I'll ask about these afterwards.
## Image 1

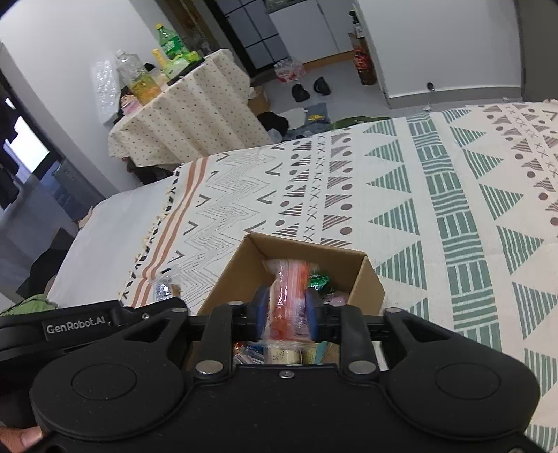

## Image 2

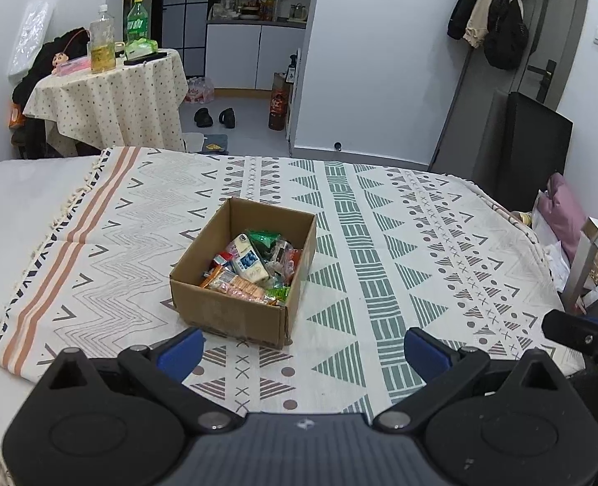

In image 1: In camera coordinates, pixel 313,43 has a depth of 2034 mm.
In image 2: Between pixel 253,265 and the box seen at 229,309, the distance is 108 mm.
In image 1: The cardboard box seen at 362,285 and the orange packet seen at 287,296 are 100 mm apart.
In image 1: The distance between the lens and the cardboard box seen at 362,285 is 211 mm.
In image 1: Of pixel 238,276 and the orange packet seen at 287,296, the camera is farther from pixel 238,276.
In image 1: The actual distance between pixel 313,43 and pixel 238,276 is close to 2548 mm.
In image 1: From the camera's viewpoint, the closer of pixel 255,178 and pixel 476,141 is pixel 476,141.
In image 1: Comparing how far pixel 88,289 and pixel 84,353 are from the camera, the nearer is pixel 84,353.
